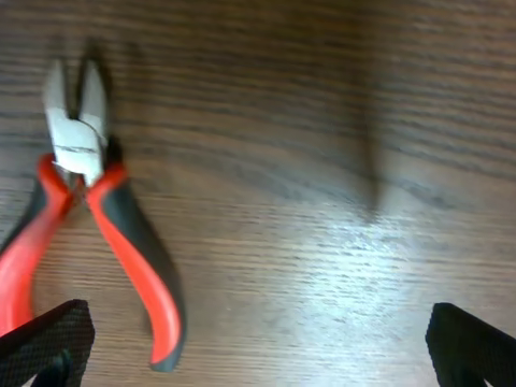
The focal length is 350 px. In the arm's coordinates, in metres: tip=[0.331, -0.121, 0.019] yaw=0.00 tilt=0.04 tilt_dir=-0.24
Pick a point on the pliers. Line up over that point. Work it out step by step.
Pliers: pixel (76, 168)
Where the gripper would land: (256, 255)
Error right in the image ≈ -0.050 m
Error up in the image ≈ 0.037 m
Image right, in the arm's axes = (cos(yaw), sin(yaw)) = (cos(0.00), sin(0.00)) = (1.000, 0.000)
Image up, in the arm's axes = (-sin(yaw), cos(yaw)) = (0.000, 1.000)
Move = error right · image right + error up · image up = -0.050 · (1.000, 0.000) + 0.037 · (0.000, 1.000) = (-0.050, 0.037) m
New position = tip + move = (0.331, -0.121) + (-0.050, 0.037) = (0.281, -0.084) m
Length of the move = √((-0.050)² + 0.037²) = 0.062 m
Lined up before moving (within 0.02 m)? 0.062 ≥ 0.02, so no
